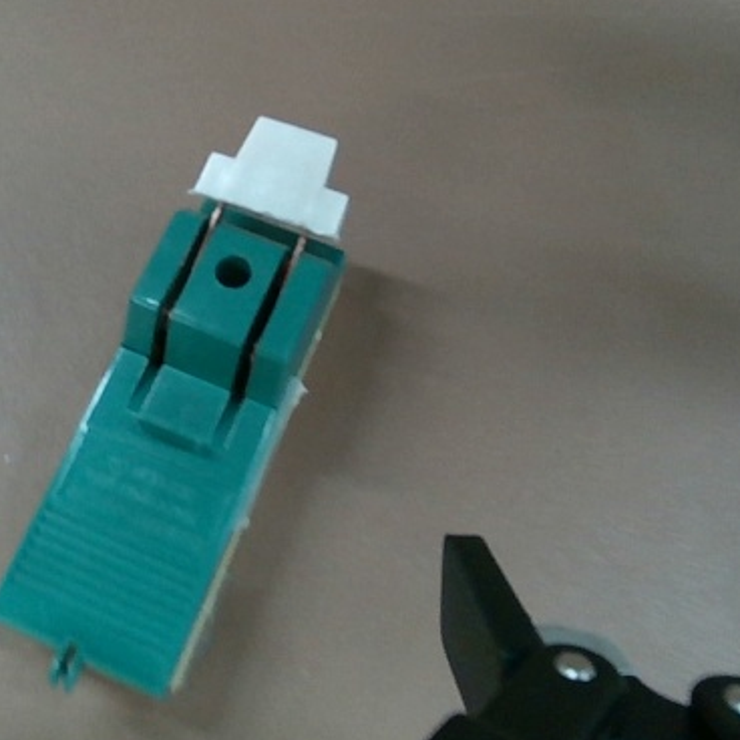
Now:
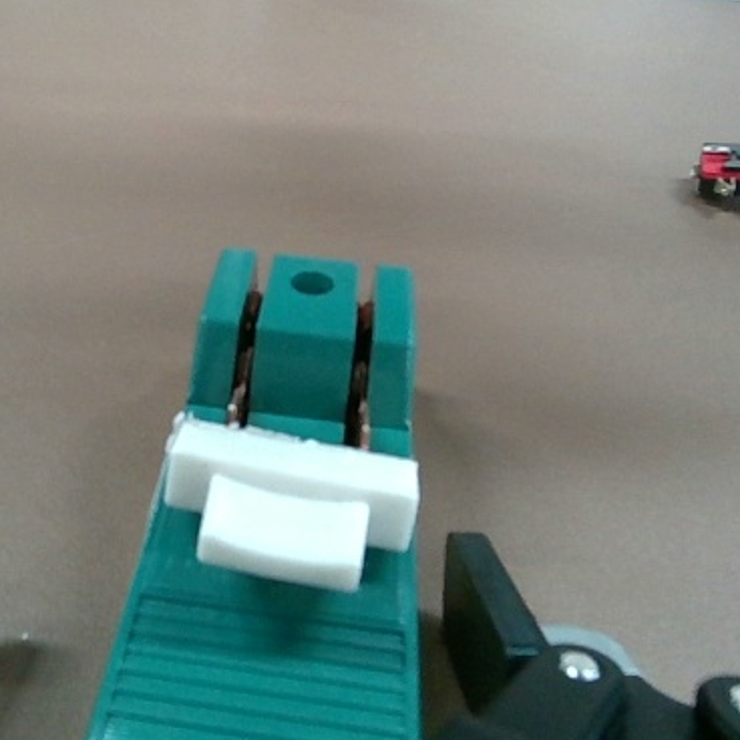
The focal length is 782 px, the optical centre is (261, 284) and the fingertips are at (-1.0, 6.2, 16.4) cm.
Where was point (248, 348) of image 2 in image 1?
[163, 329]
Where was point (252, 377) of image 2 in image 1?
[166, 346]
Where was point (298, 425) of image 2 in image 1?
[197, 383]
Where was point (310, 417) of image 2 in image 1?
[207, 380]
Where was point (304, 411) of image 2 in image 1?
[203, 375]
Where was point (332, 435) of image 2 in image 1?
[220, 396]
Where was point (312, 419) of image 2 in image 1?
[208, 382]
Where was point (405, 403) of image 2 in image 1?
[277, 394]
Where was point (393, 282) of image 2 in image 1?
[302, 281]
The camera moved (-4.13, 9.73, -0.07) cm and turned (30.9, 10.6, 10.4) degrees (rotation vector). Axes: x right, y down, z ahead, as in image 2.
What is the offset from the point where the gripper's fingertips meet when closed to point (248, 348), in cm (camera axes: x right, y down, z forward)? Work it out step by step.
Same point in image 1: (163, 329)
Lens distortion: small
With the camera's turn undone = (163, 329) rotated by (-30.9, -10.6, -10.4) degrees = (27, 869)
Parallax in y = 869 - 348 = 521 px
Pixels from centre = 869 - 284 = 585 px
Depth = (focal length * move down - pixels from centre * move ahead) / parallax = (782 * 9.73 - 585 * (-0.07)) / 521 = (7608.86 - (-40.95)) / 521 = 7649.81 / 521 = 14.7 cm
Right of the camera = (x - centre x) * depth / focal length = (248 - 261) * 14.7 / 782 = -0.2 cm
Down from the camera = (y - centre y) * depth / focal length = (348 - 284) * 14.7 / 782 = 1.2 cm
Offset = (right, down, depth) - fingertips = (-0.2, 1.2, 14.7) - (-1.0, 6.2, 16.4) = (0.8, -5.0, -1.7) cm
Between the fingers? no
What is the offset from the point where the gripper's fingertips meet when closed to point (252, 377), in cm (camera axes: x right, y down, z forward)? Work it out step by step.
Same point in image 1: (166, 346)
Lens distortion: small
With the camera's turn undone = (166, 346) rotated by (-30.9, -10.6, -10.4) degrees = (33, 894)
Parallax in y = 894 - 377 = 517 px
Pixels from centre = 894 - 284 = 610 px
Depth = (focal length * move down - pixels from centre * move ahead) / parallax = (782 * 9.73 - 610 * (-0.07)) / 517 = (7608.86 - (-42.7)) / 517 = 7651.56 / 517 = 14.8 cm
Right of the camera = (x - centre x) * depth / focal length = (252 - 261) * 14.8 / 782 = -0.2 cm
Down from the camera = (y - centre y) * depth / focal length = (377 - 284) * 14.8 / 782 = 1.8 cm
Offset = (right, down, depth) - fingertips = (-0.2, 1.8, 14.8) - (-1.0, 6.2, 16.4) = (0.8, -4.4, -1.6) cm
Between the fingers? no
